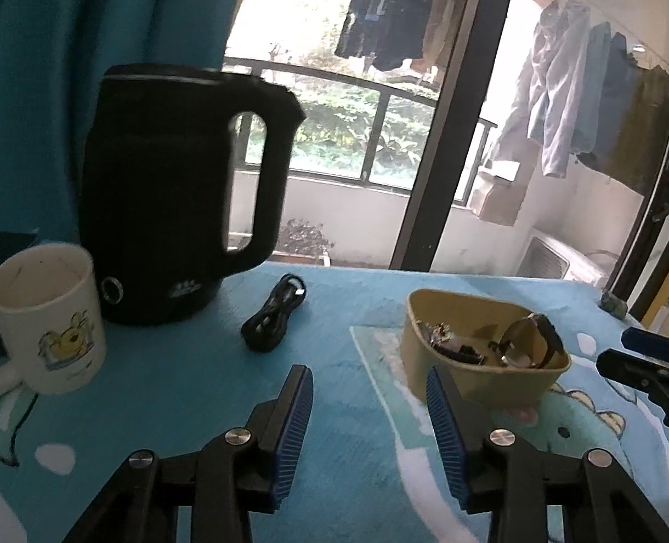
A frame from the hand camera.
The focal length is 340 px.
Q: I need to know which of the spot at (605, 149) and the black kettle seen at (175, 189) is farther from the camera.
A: The spot at (605, 149)
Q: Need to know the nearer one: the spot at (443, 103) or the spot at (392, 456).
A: The spot at (392, 456)
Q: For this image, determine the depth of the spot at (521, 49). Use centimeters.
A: About 120.8 cm
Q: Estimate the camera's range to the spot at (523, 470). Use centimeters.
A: About 5.8 cm
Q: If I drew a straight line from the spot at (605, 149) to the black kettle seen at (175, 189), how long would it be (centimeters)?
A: About 151.1 cm
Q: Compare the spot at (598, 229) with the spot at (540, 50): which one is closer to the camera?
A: The spot at (540, 50)
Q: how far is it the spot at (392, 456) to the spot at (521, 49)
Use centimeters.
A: About 179.9 cm
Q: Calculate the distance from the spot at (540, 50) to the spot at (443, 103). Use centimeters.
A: About 113.6 cm
